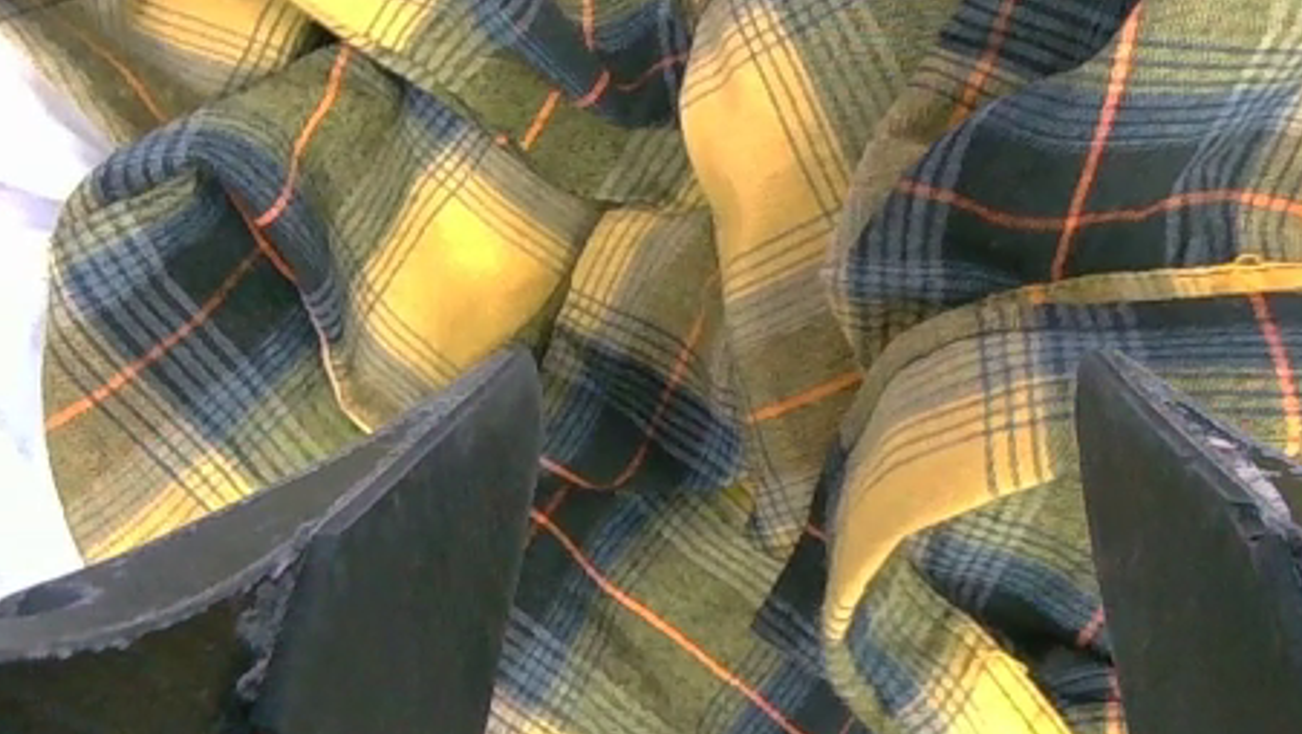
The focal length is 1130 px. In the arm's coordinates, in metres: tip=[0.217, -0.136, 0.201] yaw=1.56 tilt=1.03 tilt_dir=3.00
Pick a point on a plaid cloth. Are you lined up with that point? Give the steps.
Plaid cloth: pixel (1029, 30)
Going straight down, the gripper lands at: (692, 384)
Offset right in the image ≈ 0.049 m
Offset up in the image ≈ 0.062 m
Image right, in the arm's axes = (cos(yaw), sin(yaw)) = (cos(1.56), sin(1.56)) = (0.011, 1.000)
Image up, in the arm's axes = (-sin(yaw), cos(yaw)) = (-1.000, 0.011)
Move = offset right · image right + offset up · image up = 0.049 · (0.011, 1.000) + 0.062 · (-1.000, 0.011) = (-0.061, 0.050) m
Goal = tip + move = (0.217, -0.136) + (-0.061, 0.050) = (0.156, -0.086) m
Distance to move = √((-0.061)² + 0.050²) = 0.079 m
Lined up (within 0.02 m)? 0.079 ≥ 0.02, so no
